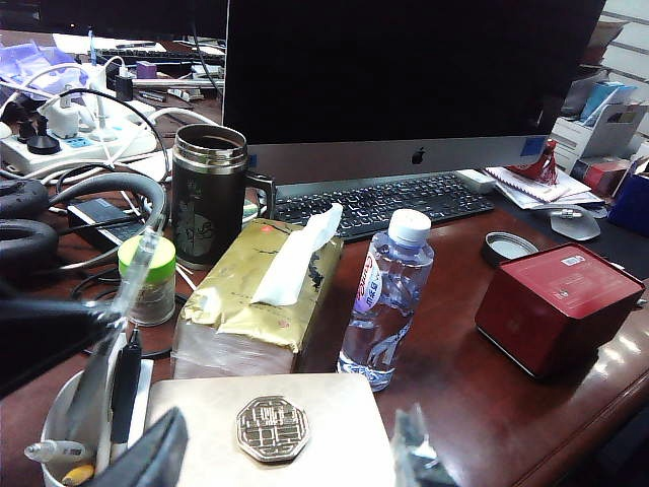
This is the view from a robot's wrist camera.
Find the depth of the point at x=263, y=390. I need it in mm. Depth: 315 mm.
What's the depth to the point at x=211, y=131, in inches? About 20.8 in from the camera.
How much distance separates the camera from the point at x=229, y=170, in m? The camera is 0.501 m from the point at x=229, y=170.
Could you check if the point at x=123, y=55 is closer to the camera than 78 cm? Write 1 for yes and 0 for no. 0
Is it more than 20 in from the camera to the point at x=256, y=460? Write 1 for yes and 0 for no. 0
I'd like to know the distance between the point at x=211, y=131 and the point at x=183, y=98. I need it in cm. ~60.4 cm
